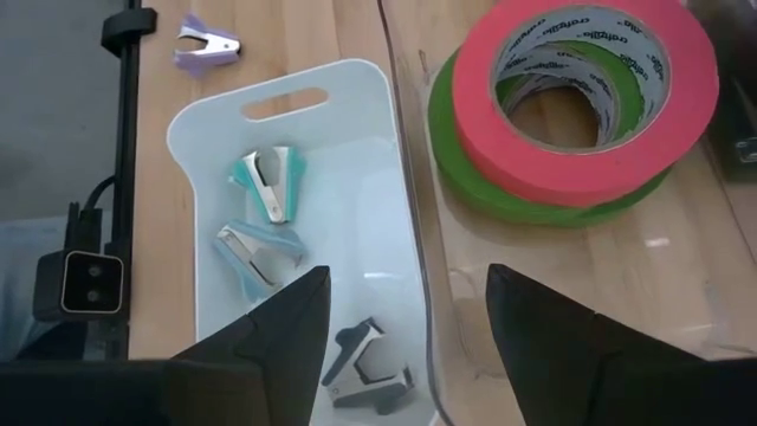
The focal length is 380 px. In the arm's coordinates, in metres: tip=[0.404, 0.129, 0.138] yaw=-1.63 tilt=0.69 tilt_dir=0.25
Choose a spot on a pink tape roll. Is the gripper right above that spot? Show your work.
Pink tape roll: pixel (647, 30)
Where the gripper would land: (448, 308)
Gap right in the picture ≈ 0.107 m
Gap up in the picture ≈ 0.122 m
Picture right, in the arm's axes = (cos(yaw), sin(yaw)) = (cos(-1.63), sin(-1.63)) = (-0.059, -0.998)
Picture up, in the arm's axes = (-sin(yaw), cos(yaw)) = (0.998, -0.059)
Move = gap right × picture right + gap up × picture up = 0.107 × (-0.059, -0.998) + 0.122 × (0.998, -0.059) = (0.115, -0.114) m
Goal = tip + move = (0.404, 0.129) + (0.115, -0.114) = (0.519, 0.015) m
Length of the move = √(0.115² + (-0.114)²) = 0.162 m
Lined up (within 0.02 m)? 0.162 ≥ 0.02, so no
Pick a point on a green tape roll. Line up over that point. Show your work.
Green tape roll: pixel (479, 193)
Where the gripper would land: (448, 308)
Gap right in the picture ≈ 0.024 m
Gap up in the picture ≈ 0.057 m
Picture right, in the arm's axes = (cos(yaw), sin(yaw)) = (cos(-1.63), sin(-1.63)) = (-0.059, -0.998)
Picture up, in the arm's axes = (-sin(yaw), cos(yaw)) = (0.998, -0.059)
Move = gap right × picture right + gap up × picture up = 0.024 × (-0.059, -0.998) + 0.057 × (0.998, -0.059) = (0.055, -0.027) m
Goal = tip + move = (0.404, 0.129) + (0.055, -0.027) = (0.459, 0.102) m
Length of the move = √(0.055² + (-0.027)²) = 0.061 m
Lined up before the move (within 0.02 m)? 0.061 ≥ 0.02, so no
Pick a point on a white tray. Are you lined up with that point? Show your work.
White tray: pixel (353, 223)
Where the gripper would land: (448, 308)
Gap right in the picture ≈ -0.063 m
Gap up in the picture ≈ 0.059 m
Picture right, in the arm's axes = (cos(yaw), sin(yaw)) = (cos(-1.63), sin(-1.63)) = (-0.059, -0.998)
Picture up, in the arm's axes = (-sin(yaw), cos(yaw)) = (0.998, -0.059)
Move = gap right × picture right + gap up × picture up = -0.063 × (-0.059, -0.998) + 0.059 × (0.998, -0.059) = (0.063, 0.059) m
Goal = tip + move = (0.404, 0.129) + (0.063, 0.059) = (0.467, 0.188) m
Length of the move = √(0.063² + 0.059²) = 0.086 m
Lined up (within 0.02 m)? 0.086 ≥ 0.02, so no
